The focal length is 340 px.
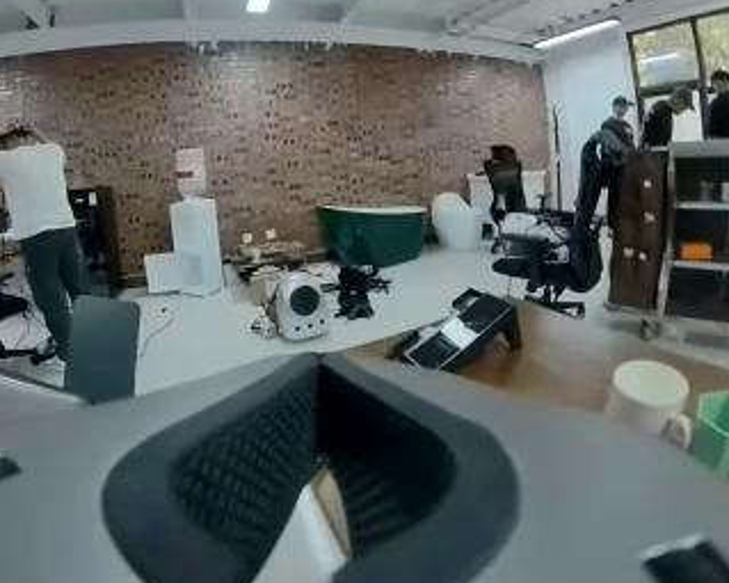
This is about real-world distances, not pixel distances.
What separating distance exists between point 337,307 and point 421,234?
52.97 inches

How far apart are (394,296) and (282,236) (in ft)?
4.535

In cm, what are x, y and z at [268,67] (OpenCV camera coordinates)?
(-89.8, -211.3, 271.7)

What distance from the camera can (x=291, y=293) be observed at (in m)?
1.944

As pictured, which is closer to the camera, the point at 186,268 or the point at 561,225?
the point at 561,225

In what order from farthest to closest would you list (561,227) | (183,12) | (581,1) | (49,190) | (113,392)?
(581,1), (183,12), (561,227), (49,190), (113,392)

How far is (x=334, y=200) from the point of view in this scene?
3436mm

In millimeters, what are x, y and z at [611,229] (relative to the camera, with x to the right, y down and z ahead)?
(1313, -252, 1651)

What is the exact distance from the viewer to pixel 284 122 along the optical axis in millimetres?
2966

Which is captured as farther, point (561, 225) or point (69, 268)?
point (561, 225)

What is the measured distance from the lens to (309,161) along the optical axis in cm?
320.0

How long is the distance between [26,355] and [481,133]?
483.1cm

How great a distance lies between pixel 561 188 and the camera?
14.124ft

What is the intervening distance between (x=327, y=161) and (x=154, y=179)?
1716mm

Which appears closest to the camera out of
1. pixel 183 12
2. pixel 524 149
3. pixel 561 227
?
pixel 561 227

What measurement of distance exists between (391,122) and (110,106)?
2.866 m

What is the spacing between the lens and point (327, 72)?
296.3 cm

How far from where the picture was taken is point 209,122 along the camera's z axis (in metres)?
2.678

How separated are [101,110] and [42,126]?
610 mm

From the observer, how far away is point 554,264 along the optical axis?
168.6 centimetres

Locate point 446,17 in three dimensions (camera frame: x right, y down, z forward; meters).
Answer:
(1.060, -3.026, 3.087)

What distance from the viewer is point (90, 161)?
2.339 meters

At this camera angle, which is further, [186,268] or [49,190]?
[186,268]
